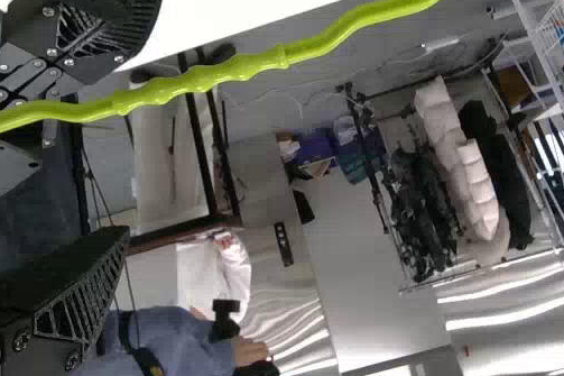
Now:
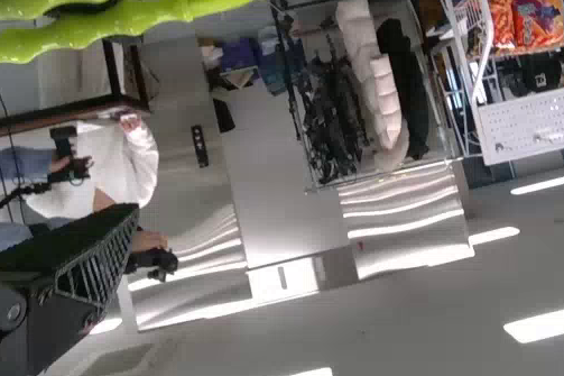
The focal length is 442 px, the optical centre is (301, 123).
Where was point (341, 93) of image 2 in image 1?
[428, 183]
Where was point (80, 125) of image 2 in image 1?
[178, 245]
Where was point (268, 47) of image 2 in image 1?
[345, 137]
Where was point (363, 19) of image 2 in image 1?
[444, 105]
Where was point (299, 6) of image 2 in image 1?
[375, 96]
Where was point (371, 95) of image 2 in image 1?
[461, 183]
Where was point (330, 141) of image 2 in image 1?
[422, 236]
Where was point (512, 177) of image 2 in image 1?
out of view
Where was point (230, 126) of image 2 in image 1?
[310, 216]
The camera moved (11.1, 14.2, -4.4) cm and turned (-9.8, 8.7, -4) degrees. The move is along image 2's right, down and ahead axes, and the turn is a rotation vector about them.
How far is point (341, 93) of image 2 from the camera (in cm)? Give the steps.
Match in image 1: (428, 183)
Lens distortion: small
Without the rotation = (428, 183) rotated by (9.8, -8.7, 4) degrees = (355, 112)
Disparity in y = 112 − 93 = 19 px
Pixels from centre = 112 − 123 = -11 px
Depth = (focal length × move down − pixels from centre × move ahead) ÷ disparity = (442 × 14.2 − (-11) × (-4.4)) ÷ 19 = (6276.4 − 48.4) ÷ 19 = 6228 ÷ 19 = 327.8 cm
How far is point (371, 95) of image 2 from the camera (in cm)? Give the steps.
Match in image 1: (461, 183)
Lens distortion: small
Without the rotation = (461, 183) rotated by (9.8, -8.7, 4) degrees = (386, 114)
Disparity in y = 114 − 95 = 19 px
Pixels from centre = 114 − 123 = -9 px
Depth = (focal length × move down − pixels from centre × move ahead) ÷ disparity = (442 × 14.2 − (-9) × (-4.4)) ÷ 19 = (6276.4 − 39.6) ÷ 19 = 6236.8 ÷ 19 = 328.3 cm
